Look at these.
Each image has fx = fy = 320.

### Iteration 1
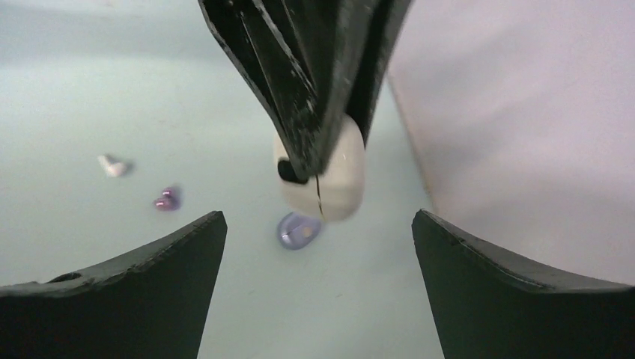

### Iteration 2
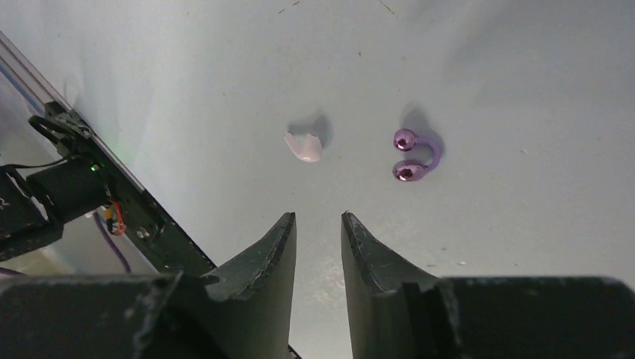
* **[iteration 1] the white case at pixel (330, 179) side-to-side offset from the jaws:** Right 0.5 cm.
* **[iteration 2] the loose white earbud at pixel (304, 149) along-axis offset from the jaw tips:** 7.0 cm.
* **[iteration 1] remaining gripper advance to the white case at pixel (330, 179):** 0.5 cm.
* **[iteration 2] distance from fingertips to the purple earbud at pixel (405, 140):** 6.7 cm.
